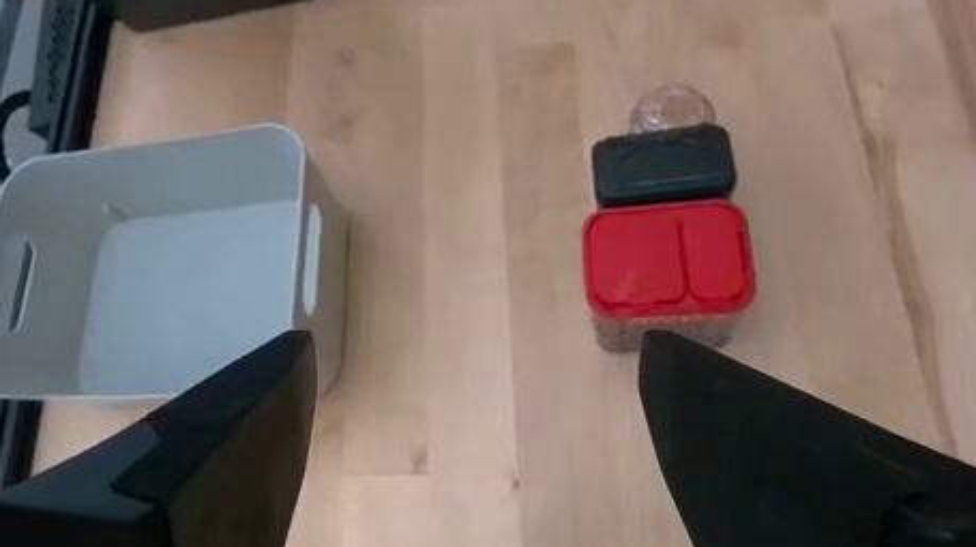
Query: I need the red lid at the white bin near x=168, y=243. Do I move it left or right in the picture?
Result: Left.
Query: The white bin near x=168, y=243 is the target. Does the red lid need to go farther from the camera or closer to it to reach it? Answer with one word.
Result: Farther.
